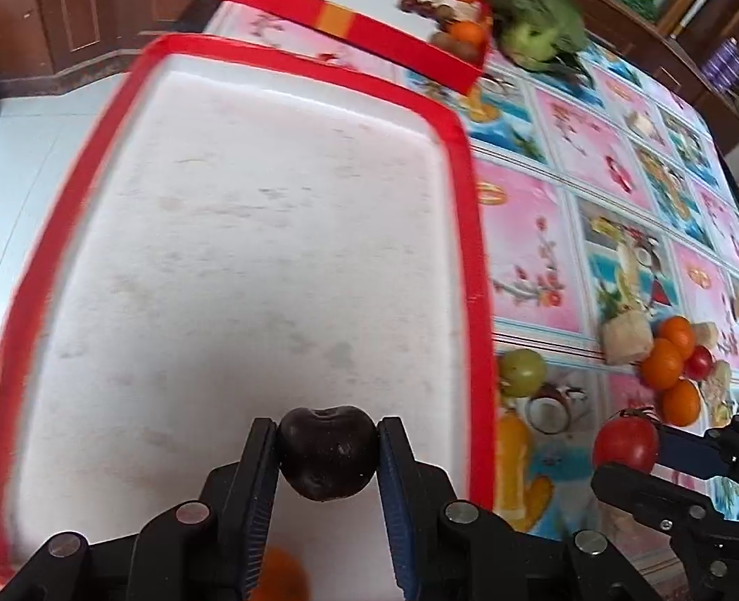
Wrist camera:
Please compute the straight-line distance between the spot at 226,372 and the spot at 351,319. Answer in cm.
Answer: 6.5 cm
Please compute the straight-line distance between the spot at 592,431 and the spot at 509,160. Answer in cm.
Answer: 20.5 cm
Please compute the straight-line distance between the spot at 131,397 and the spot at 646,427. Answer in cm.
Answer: 21.4 cm
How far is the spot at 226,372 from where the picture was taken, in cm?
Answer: 17.4 cm
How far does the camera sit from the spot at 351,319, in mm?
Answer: 208 mm
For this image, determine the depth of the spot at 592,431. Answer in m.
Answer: 0.235 m
